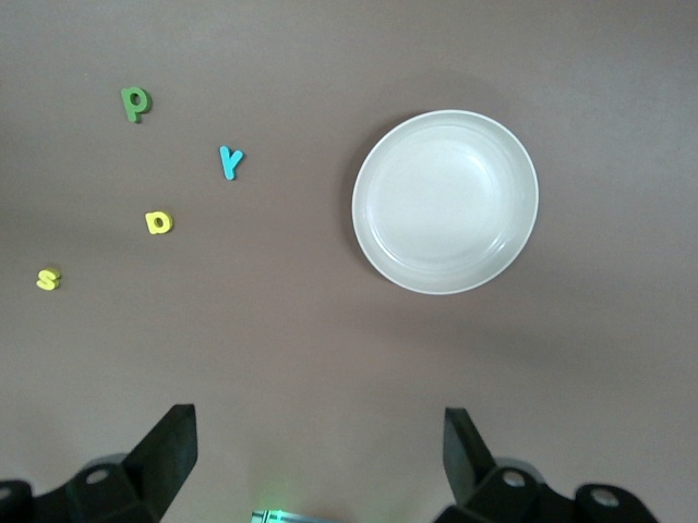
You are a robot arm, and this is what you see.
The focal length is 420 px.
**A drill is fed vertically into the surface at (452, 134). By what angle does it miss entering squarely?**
16 deg.

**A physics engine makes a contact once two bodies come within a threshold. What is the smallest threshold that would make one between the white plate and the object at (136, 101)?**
22.4 centimetres.

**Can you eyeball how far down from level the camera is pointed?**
72 deg.

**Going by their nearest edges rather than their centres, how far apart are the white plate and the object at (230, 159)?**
12.1 centimetres.

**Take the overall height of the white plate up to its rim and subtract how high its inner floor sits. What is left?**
1.9 centimetres.

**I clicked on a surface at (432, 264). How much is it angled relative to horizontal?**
13 deg.

